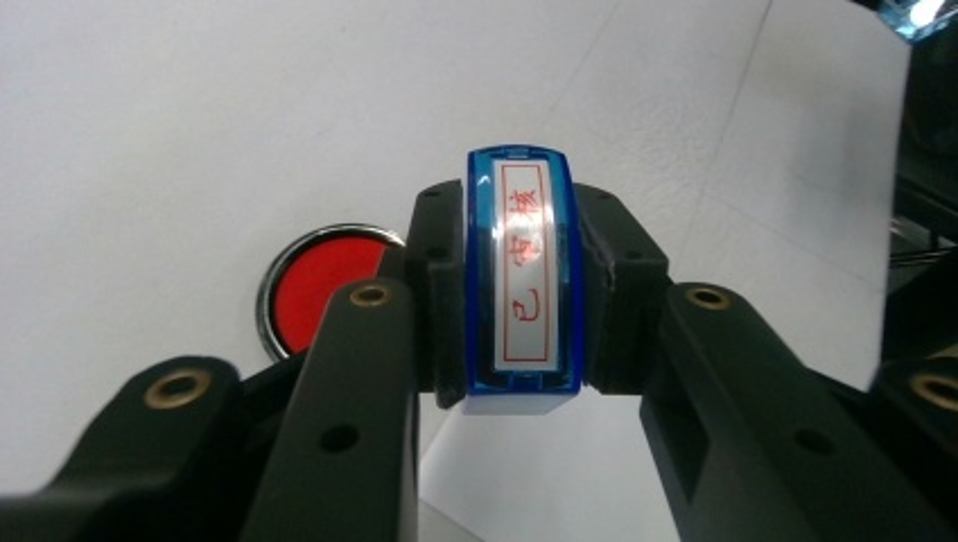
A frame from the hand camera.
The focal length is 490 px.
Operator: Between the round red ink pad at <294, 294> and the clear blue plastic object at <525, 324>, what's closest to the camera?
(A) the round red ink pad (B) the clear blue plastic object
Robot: B
